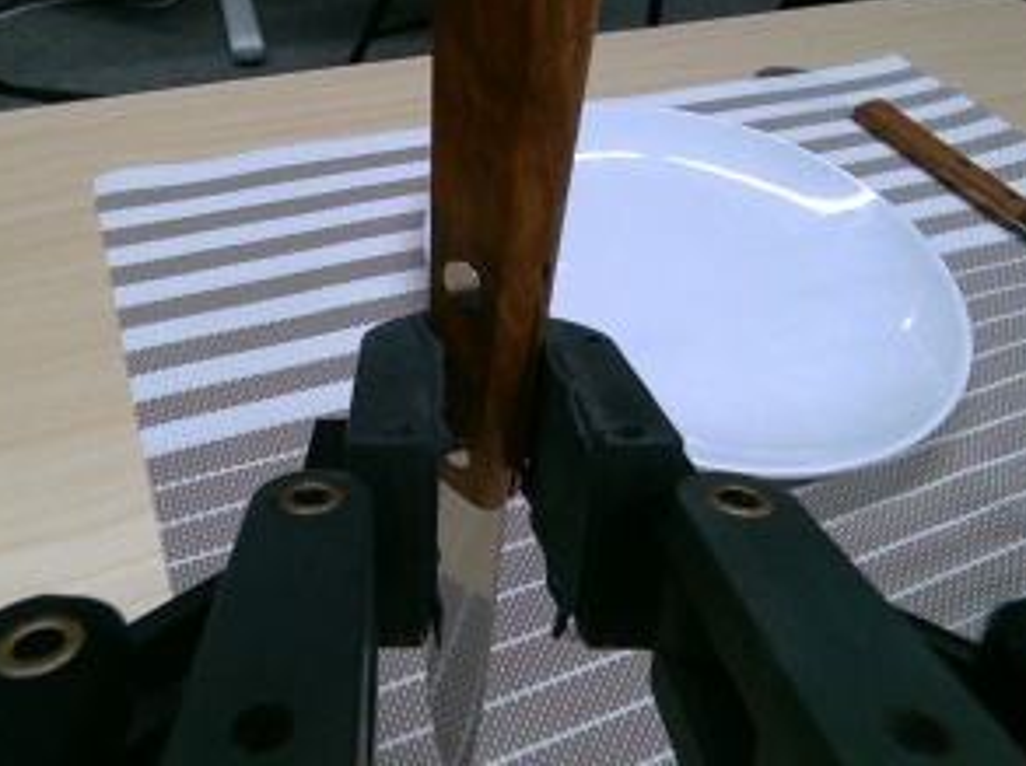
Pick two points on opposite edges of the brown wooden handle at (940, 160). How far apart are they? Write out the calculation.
Physical size ≈ 9.4 cm
Endpoints: (863, 105), (1023, 219)
Size in pixels = √((1023 - 863)² + (219 - 105)²) = 196 px
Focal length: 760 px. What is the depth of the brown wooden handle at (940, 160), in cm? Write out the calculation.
Depth = focal length · physical size / size in pixels = 760 · 9.4 / 196 = 36.4 cm
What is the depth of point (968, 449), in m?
0.256
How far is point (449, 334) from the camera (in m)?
0.098
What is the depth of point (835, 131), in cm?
38.7
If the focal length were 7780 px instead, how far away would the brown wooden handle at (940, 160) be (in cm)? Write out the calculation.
Depth = focal length · physical size / size in pixels = 7780 · 9.4 / 196 = 373.1 cm
